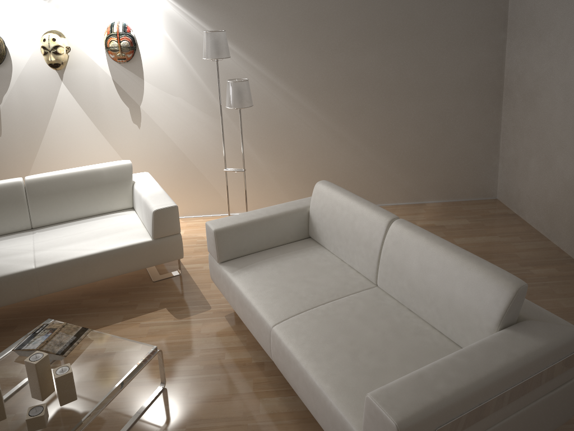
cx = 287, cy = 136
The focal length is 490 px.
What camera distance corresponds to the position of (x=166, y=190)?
14.5ft

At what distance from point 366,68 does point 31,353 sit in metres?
3.14

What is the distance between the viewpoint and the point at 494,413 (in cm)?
165

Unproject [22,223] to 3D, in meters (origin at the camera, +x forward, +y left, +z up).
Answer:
(3.37, 1.81, -0.59)

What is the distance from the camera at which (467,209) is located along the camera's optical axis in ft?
14.3

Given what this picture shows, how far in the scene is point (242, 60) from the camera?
4.17 meters

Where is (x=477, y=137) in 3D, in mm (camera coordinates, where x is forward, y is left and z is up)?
(4436, -1720, -3)

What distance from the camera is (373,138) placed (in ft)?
14.4

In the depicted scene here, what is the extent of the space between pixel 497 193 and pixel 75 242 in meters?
3.61

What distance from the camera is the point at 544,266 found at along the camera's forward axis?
337 centimetres

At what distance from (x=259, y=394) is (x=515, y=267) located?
201 centimetres

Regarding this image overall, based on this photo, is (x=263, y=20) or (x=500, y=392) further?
(x=263, y=20)

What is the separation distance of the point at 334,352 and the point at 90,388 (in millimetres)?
1056

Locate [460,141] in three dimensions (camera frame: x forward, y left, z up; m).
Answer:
(4.44, -1.57, -0.04)

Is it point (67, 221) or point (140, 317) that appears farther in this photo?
point (67, 221)

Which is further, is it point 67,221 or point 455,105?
point 455,105

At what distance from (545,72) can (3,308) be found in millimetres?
4124

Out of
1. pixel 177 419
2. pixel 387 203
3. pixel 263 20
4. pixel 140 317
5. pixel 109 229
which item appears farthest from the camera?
pixel 387 203

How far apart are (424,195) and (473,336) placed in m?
2.66

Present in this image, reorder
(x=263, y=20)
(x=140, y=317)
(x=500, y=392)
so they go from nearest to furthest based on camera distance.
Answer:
(x=500, y=392) < (x=140, y=317) < (x=263, y=20)

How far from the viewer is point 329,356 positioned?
201cm

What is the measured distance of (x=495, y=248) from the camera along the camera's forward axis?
3648mm

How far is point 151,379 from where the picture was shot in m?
2.49
